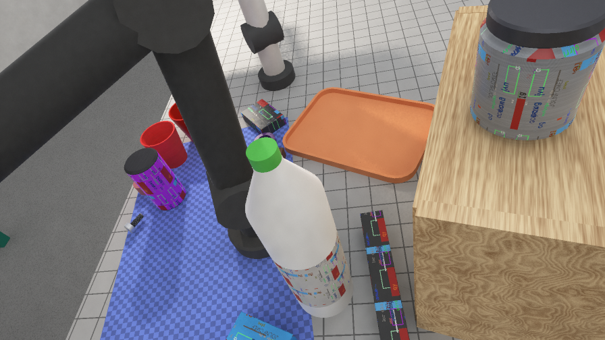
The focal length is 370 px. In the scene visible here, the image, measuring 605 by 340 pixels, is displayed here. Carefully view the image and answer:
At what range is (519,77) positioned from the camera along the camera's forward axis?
0.278 metres

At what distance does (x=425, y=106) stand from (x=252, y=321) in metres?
0.527

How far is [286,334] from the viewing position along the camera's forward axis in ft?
1.657

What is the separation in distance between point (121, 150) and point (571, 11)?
2.643 m

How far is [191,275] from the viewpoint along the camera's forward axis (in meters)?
0.636

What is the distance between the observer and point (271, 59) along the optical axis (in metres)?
0.884

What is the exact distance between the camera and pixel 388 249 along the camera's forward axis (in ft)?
1.763

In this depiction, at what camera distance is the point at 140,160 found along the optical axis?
2.223 ft

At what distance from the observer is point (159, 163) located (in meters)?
0.683

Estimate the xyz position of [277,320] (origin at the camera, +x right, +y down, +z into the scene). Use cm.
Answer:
(-3.8, 22.3, 55.0)

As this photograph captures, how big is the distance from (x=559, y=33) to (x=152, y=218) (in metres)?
0.711

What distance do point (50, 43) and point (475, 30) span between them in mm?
449

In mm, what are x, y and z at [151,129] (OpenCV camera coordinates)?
(-331, -90, 812)

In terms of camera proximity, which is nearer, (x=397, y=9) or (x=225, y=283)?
(x=225, y=283)

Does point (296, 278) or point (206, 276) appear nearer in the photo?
point (296, 278)

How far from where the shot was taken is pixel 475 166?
0.320 meters

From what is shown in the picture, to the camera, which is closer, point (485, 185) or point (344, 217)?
point (485, 185)

